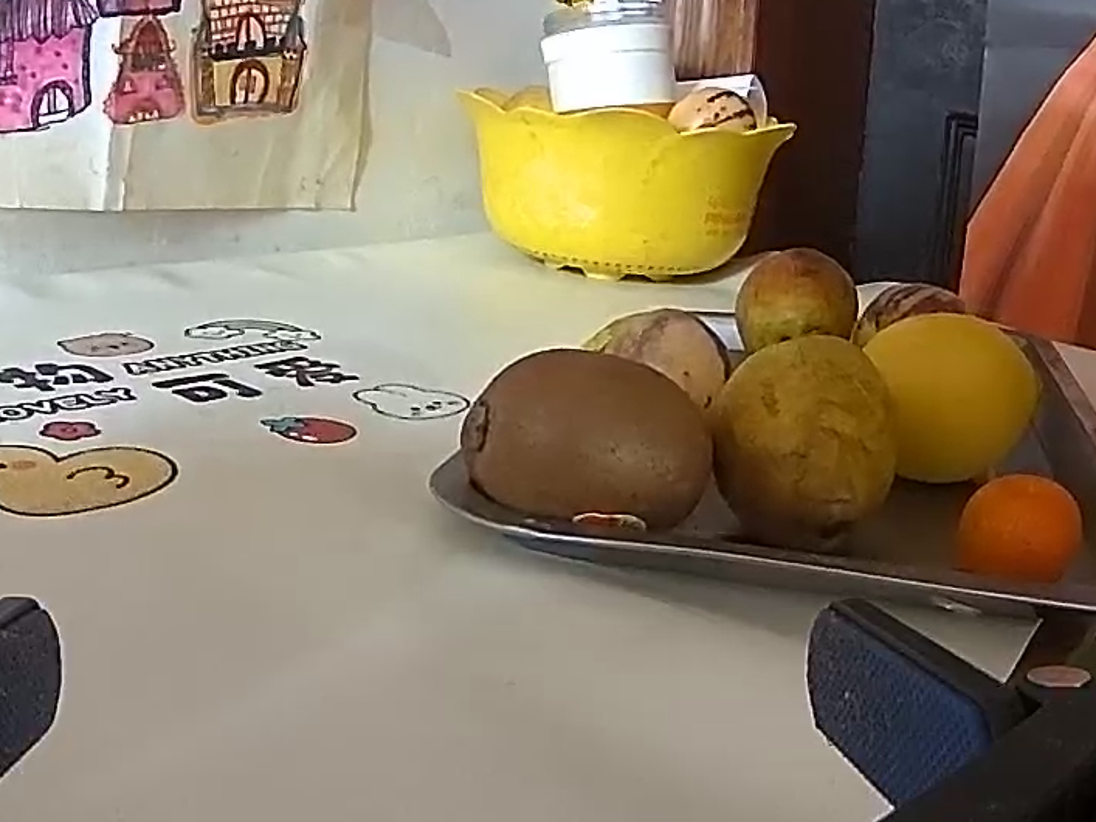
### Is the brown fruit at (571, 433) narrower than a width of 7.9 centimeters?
yes

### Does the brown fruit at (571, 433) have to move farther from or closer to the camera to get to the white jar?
farther

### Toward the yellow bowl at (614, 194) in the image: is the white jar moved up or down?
down

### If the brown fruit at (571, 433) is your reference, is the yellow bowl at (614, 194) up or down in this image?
up

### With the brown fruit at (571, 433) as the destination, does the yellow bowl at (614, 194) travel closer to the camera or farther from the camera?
closer

